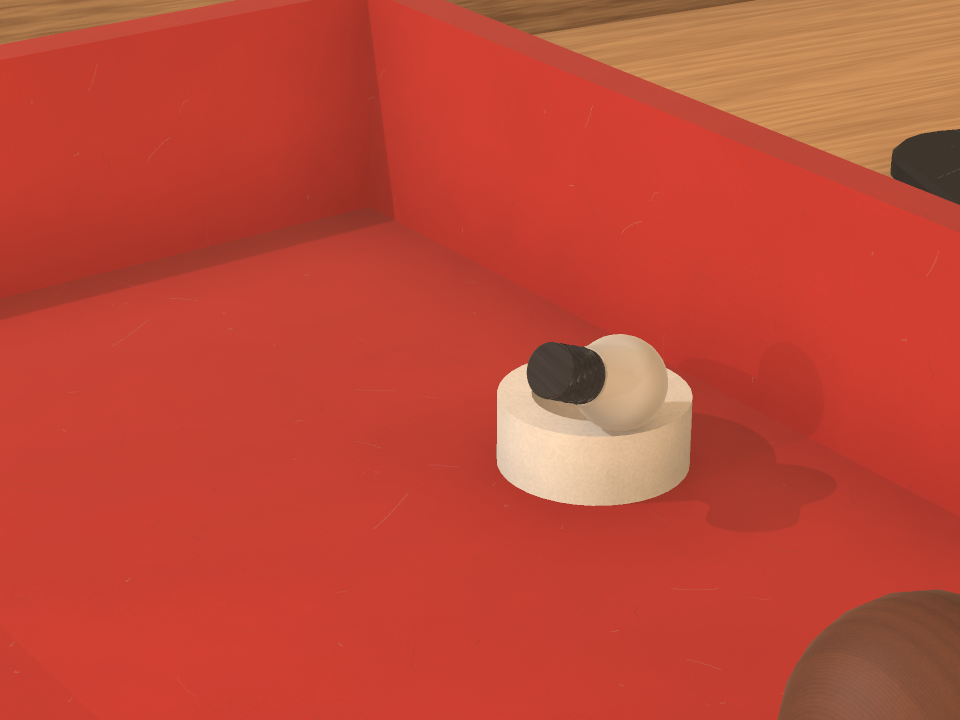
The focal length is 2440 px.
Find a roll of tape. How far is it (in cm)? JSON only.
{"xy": [588, 448], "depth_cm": 59.7}
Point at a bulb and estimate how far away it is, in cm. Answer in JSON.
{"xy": [602, 379], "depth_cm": 57.9}
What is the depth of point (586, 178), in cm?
69.0
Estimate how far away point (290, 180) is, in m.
0.768
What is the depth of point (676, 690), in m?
0.526
